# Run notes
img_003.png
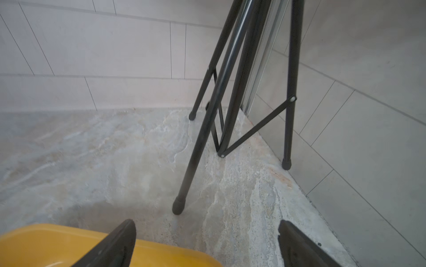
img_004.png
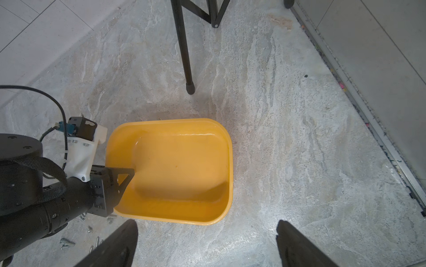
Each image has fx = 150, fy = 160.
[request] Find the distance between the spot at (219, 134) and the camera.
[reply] 11.9 in
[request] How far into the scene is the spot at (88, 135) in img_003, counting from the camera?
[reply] 13.0 in
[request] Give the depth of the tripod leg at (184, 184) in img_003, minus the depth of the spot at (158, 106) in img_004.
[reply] -5.5 in
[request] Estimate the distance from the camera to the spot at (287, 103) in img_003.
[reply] 9.2 in
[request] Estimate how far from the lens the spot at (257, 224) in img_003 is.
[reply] 9.5 in
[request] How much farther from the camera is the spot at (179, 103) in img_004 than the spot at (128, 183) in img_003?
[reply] 3.1 in
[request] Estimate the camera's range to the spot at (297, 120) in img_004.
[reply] 11.2 in
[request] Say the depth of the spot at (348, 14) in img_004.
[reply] 10.2 in
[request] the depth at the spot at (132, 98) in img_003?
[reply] 16.8 in
